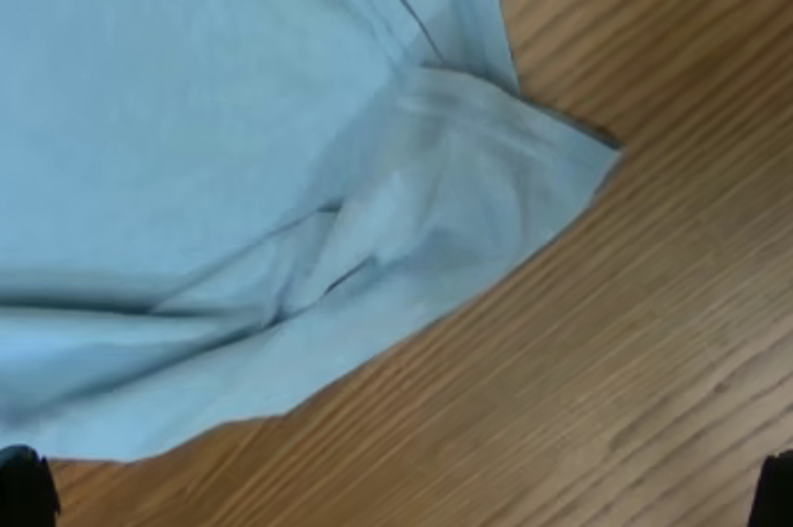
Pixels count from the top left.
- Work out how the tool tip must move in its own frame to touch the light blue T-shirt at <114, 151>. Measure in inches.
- 4.5 inches left / 1.1 inches down / 8.1 inches forward
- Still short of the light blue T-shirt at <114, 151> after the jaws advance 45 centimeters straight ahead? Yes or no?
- no
